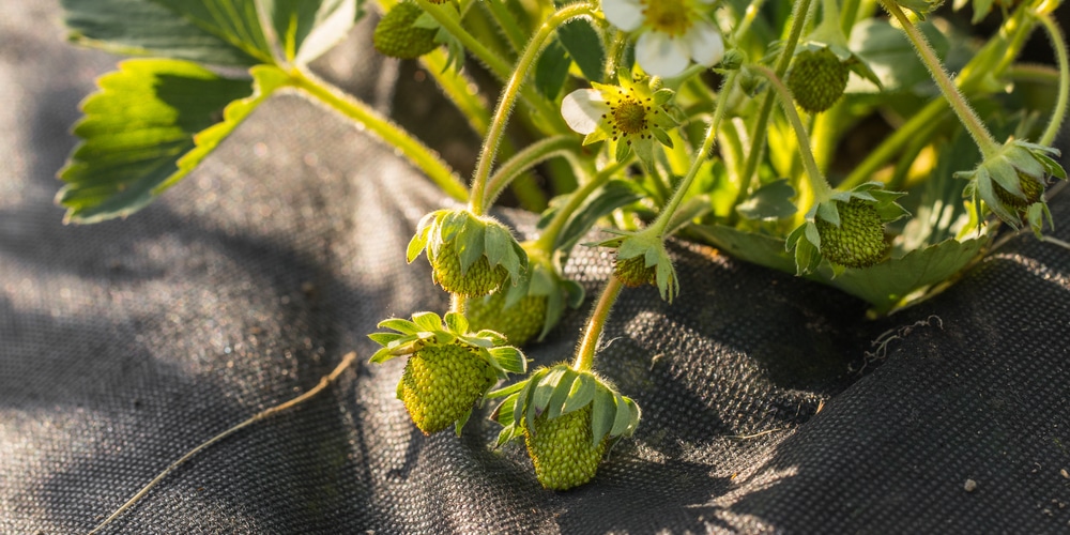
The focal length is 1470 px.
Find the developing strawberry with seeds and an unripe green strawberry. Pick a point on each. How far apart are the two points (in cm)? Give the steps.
Developing strawberry with seeds: at (445, 366), depth ~ 29.8 cm
Unripe green strawberry: at (443, 385), depth ~ 29.7 cm
Gap across the image ~ 0.4 cm
Depth gap = 29.8 - 29.7 = 0.1 cm
Straight-line distance = sqrt(gap across the image**2 + depth gap**2) = sqrt(0.4**2 + 0.1**2) = 0.4 cm
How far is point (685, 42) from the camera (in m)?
0.28
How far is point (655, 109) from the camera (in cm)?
29.6
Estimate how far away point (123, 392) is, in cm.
36.6
